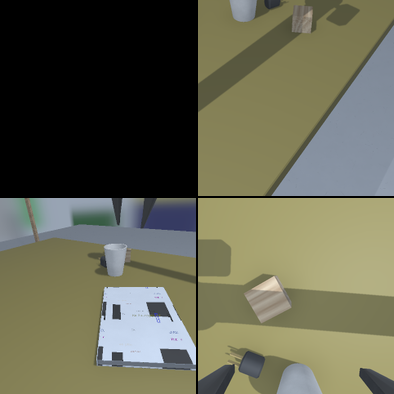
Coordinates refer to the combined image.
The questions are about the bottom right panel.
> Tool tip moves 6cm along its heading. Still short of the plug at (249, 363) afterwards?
Yes.
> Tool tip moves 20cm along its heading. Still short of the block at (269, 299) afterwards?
No.
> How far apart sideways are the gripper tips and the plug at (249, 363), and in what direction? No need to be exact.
Left: 5cm.
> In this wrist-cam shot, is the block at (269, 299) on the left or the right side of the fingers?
Left.
